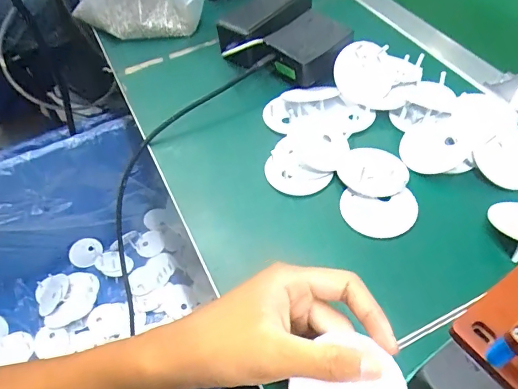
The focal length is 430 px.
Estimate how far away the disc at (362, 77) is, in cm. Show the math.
Opposite edges: (362, 40), (363, 105)
True size: about 6.7 cm
Size in the image = sqrt((363 - 362)^2 + (105 - 40)^2) = 65 px
Depth = focal length * true size / size in the image = 430 * 6.7 / 65 = 44.3 cm
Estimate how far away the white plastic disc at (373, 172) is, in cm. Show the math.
Opposite edges: (336, 172), (409, 172)
True size: about 6.6 cm
Size in the image = 409 - 336 = 73 px
Depth = focal length * true size / size in the image = 430 * 6.6 / 73 = 38.9 cm
